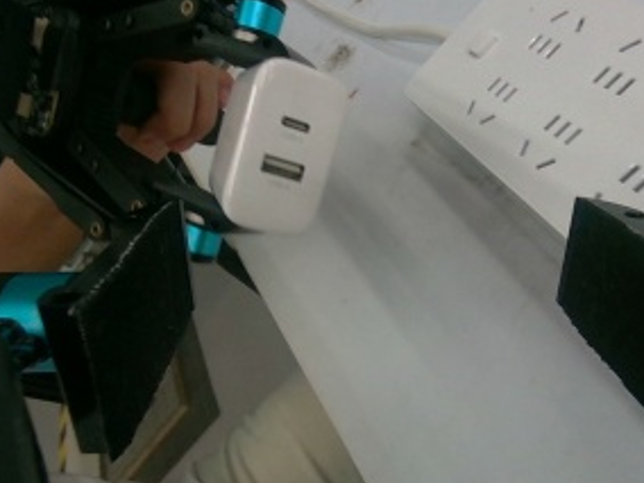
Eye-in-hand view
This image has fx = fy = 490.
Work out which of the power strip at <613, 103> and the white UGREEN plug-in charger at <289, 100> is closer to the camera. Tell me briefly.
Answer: The white UGREEN plug-in charger, it seems.
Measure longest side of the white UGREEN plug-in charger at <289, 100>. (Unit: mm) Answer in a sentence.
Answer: It measures roughly 53 millimeters.
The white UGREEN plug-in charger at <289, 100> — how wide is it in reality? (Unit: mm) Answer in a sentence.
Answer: My estimate is 36 millimeters.
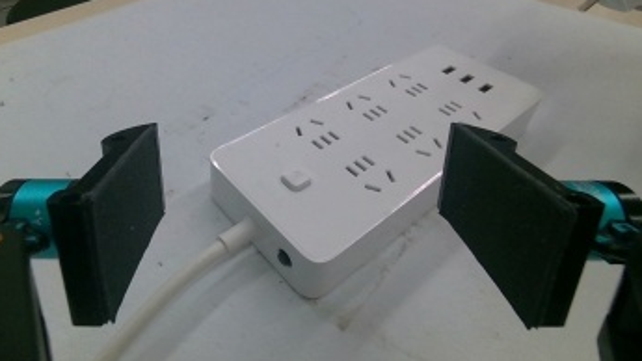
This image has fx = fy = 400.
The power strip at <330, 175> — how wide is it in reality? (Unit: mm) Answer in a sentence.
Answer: My estimate is 89 millimeters.
